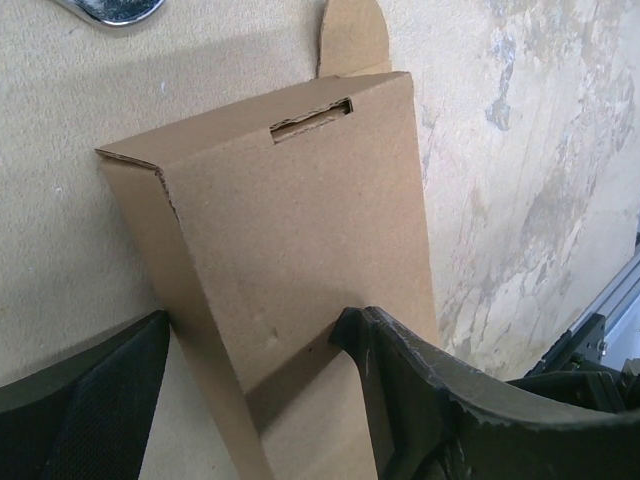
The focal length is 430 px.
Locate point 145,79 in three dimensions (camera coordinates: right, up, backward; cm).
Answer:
(-5.6, 5.1, -13.4)

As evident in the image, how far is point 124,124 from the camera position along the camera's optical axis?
0.433 feet

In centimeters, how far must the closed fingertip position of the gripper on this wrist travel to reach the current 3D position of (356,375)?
3.9

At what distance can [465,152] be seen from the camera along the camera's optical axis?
0.267 m

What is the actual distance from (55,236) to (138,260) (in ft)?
0.089

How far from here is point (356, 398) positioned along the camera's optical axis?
0.156 metres

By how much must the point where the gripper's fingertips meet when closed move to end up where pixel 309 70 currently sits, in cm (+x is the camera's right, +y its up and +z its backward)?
(1.4, 9.5, -3.0)

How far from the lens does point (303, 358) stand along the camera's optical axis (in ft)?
0.445

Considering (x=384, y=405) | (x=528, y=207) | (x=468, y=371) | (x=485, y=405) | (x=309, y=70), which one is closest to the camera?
(x=485, y=405)

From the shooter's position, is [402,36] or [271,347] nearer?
[271,347]

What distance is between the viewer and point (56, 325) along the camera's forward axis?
12.9 centimetres

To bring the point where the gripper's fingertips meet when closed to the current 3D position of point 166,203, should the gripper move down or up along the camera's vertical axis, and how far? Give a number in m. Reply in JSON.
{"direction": "up", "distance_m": 0.034}

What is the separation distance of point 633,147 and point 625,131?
42 millimetres

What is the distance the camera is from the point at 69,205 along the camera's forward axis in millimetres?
125

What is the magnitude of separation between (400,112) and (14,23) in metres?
0.114

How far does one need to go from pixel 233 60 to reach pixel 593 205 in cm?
41.8

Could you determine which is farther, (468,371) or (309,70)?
(309,70)

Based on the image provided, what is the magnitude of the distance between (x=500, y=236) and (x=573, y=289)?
19.0 cm

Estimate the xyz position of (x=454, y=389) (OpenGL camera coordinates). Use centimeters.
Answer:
(2.5, -2.8, -8.3)

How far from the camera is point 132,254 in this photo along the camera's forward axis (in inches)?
5.55

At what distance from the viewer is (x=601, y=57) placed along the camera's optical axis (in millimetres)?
382

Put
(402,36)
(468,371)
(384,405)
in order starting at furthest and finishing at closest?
(402,36), (384,405), (468,371)

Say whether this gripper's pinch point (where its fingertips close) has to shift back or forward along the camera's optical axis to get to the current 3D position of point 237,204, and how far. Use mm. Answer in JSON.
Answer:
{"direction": "back", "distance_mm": 37}

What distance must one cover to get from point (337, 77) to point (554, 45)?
225mm

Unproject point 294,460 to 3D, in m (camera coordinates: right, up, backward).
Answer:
(-0.009, -0.074, -0.142)

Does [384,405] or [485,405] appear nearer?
[485,405]

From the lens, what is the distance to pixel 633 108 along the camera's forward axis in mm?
466
